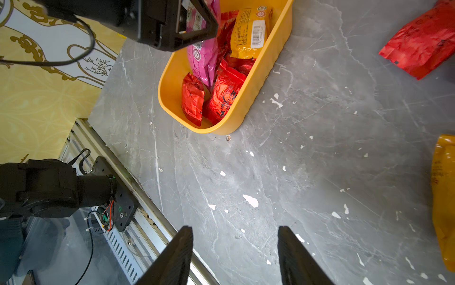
(1) If the robot picked up the yellow sachet at (252, 27), which horizontal direction would it need to carry it to reach the storage box at (177, 68)?
Solution: Left
(2) Is advancing the gripper 20 inches too little to take its fingertips up to the storage box at (177, 68)? True or false?
Solution: False
